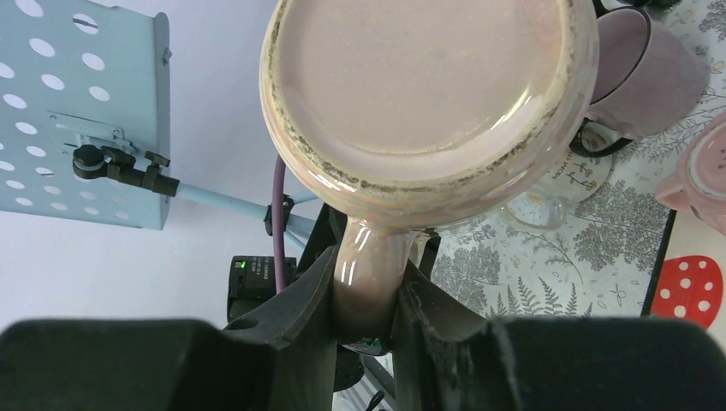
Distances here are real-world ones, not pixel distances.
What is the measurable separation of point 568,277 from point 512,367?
405 millimetres

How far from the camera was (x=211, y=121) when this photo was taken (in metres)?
0.696

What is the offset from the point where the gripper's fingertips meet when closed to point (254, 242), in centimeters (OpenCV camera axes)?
(-21.9, 4.7, 57.9)

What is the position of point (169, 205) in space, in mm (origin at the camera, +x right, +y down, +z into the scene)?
(-358, -9, 670)

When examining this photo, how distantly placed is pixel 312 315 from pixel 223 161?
2.256 ft

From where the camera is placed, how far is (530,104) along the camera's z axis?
0.080 metres

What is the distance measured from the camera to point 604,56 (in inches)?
13.69

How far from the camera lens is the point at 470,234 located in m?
0.552

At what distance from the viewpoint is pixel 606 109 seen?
0.311 metres

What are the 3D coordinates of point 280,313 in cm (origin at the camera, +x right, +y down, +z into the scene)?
(-1.9, 2.3, 8.2)

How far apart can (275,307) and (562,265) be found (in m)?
0.385

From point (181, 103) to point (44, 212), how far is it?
0.280 metres

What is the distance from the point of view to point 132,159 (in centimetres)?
46.1

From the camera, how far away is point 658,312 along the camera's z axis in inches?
11.41

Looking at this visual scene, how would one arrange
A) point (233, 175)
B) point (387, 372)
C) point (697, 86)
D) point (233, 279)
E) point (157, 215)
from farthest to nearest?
point (233, 175), point (387, 372), point (157, 215), point (697, 86), point (233, 279)

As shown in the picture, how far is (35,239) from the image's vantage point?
60.4cm

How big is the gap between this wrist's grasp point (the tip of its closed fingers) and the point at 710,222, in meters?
0.195

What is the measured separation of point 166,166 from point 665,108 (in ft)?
1.763

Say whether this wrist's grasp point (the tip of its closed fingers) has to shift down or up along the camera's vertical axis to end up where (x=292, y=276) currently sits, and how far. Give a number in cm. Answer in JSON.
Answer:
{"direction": "down", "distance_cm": 3.4}

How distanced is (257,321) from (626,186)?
1.285 ft

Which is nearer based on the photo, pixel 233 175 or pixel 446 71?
pixel 446 71

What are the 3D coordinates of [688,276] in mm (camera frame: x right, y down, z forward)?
(249, 52, 283)

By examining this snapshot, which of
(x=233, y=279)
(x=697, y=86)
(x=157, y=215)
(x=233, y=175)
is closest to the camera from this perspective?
(x=233, y=279)

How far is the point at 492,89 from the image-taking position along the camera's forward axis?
8.2 cm

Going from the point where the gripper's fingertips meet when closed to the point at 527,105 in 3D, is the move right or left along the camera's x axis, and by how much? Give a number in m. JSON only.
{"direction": "right", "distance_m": 0.036}

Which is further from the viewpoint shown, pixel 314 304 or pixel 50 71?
pixel 50 71

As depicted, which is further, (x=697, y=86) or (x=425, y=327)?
(x=697, y=86)
